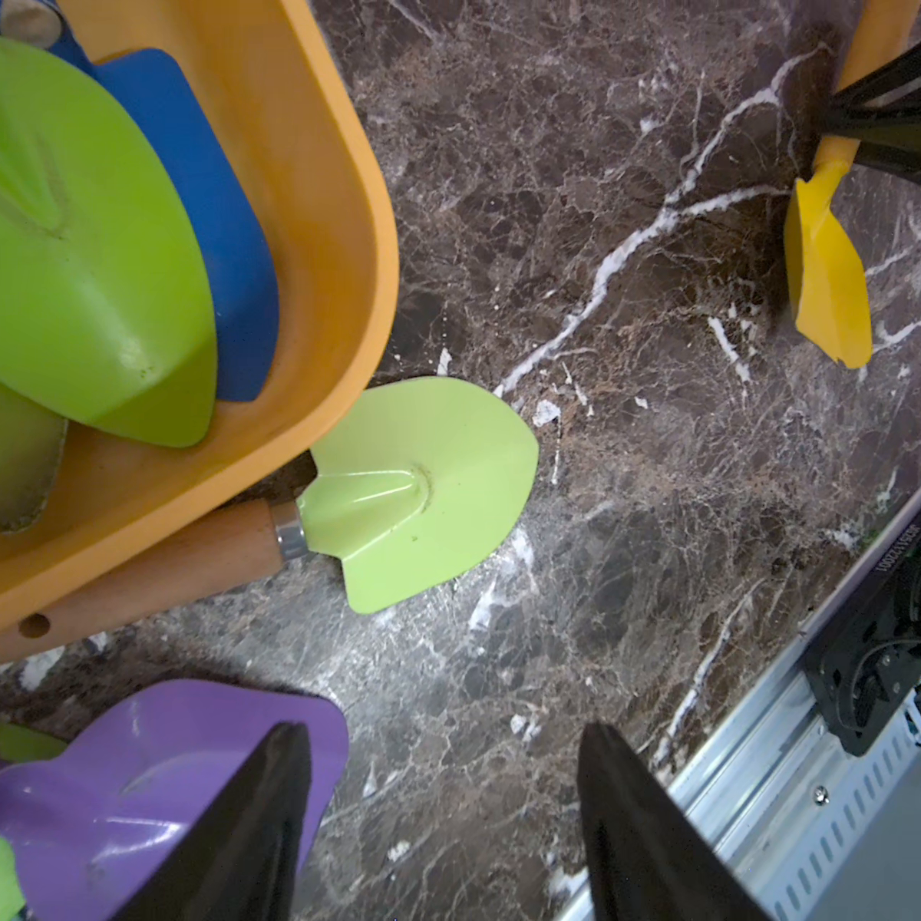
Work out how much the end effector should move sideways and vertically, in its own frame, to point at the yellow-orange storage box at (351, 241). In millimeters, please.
24 mm to the left / 75 mm up
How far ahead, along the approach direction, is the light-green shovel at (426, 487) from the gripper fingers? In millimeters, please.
around 100 mm
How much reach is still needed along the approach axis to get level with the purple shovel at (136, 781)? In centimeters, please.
around 2.8 cm
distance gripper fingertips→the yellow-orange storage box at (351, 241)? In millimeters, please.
around 113 mm
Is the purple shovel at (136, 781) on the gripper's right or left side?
left
